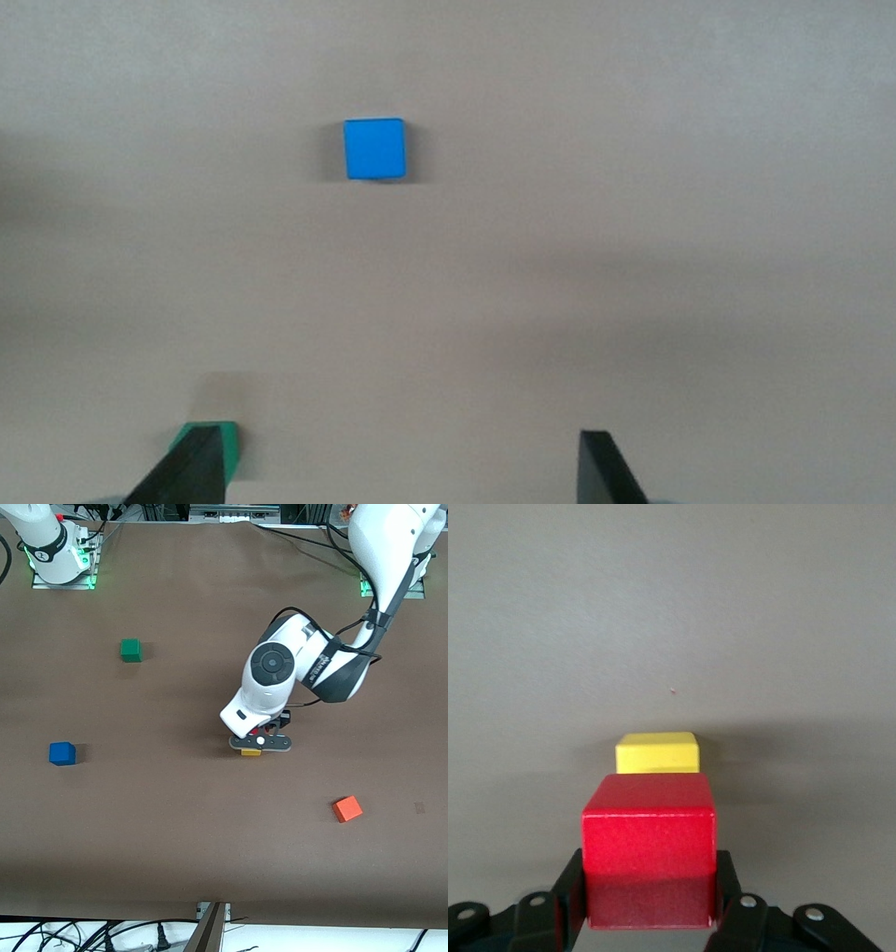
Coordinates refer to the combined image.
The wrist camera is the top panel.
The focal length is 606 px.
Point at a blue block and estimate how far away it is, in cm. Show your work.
Location: (374, 149)
Opposite edges: (344, 149), (406, 149)
Span in pixels = 406 - 344 = 62 px
Actual span ≈ 5.1 cm
Distance from the camera = focal length × actual span / span in pixels = 606 × 5.1 / 62 = 49.8 cm
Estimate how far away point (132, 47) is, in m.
0.530
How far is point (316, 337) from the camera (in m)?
0.593
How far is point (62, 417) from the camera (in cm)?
58.9
